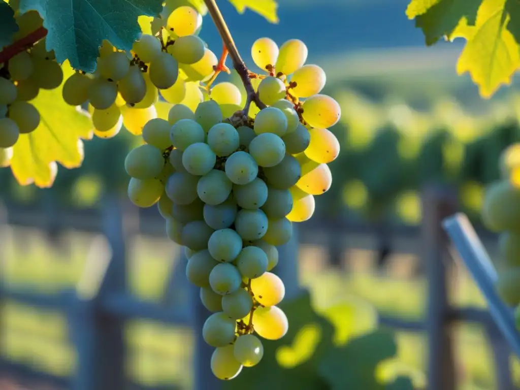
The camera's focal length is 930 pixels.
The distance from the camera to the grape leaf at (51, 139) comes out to 52 cm.
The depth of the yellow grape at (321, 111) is 43 cm.
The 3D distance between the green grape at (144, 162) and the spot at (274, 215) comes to 6 cm.
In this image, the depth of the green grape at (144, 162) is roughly 42 cm.
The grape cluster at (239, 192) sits 41 cm from the camera.
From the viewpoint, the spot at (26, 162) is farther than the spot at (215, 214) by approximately 12 cm.
